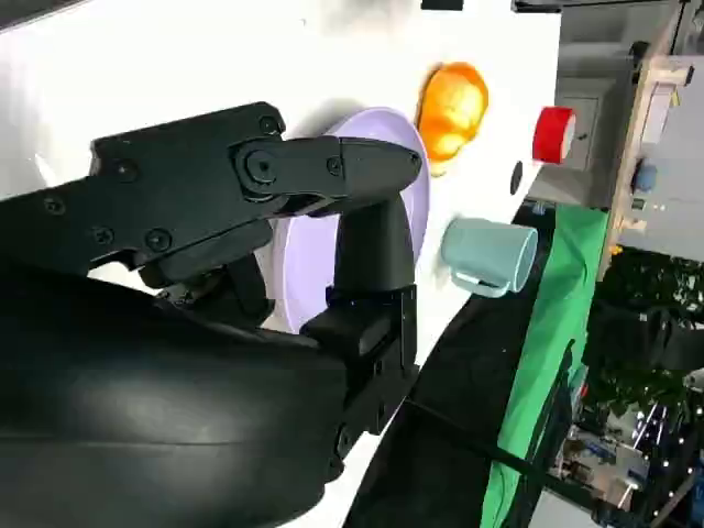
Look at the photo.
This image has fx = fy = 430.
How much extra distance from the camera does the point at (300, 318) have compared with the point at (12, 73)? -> 6.2 inches
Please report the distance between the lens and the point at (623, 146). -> 72.6 inches
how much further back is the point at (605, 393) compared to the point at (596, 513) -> 125.2 inches
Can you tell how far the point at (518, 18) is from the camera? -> 21.1 inches
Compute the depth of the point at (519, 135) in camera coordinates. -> 26.4 inches
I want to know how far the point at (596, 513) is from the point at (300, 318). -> 26.5 inches
